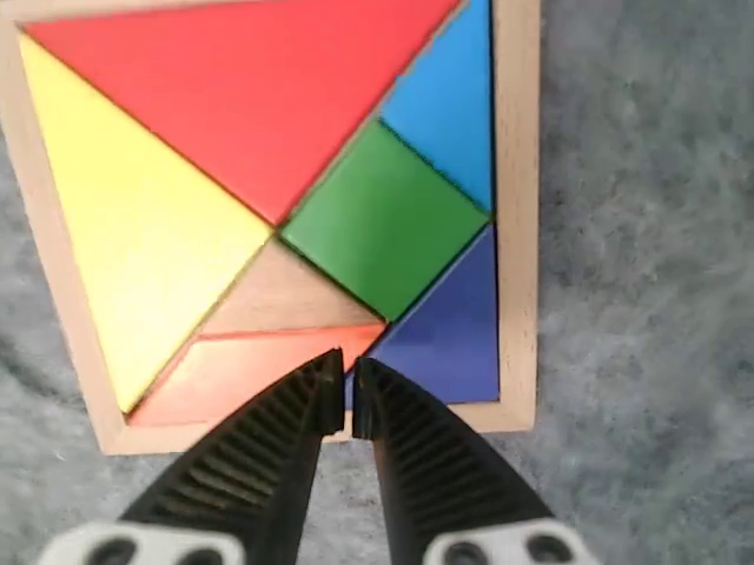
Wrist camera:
- Compute the depth of the green square located at x=383, y=223 in camera coordinates. (Unit: inches) Round it. Answer in a sentence.
- The z-distance from the camera to the green square located at x=383, y=223 is 5 in.
- Report the depth value at the red triangle located at x=257, y=88. (Unit: inches) Round it. Answer in a sentence.
- The red triangle located at x=257, y=88 is at a depth of 5 in.
- Planning a pinch grasp: is the green square located at x=383, y=223 narrower than the 1 in finger gap? Answer yes or no.
- no
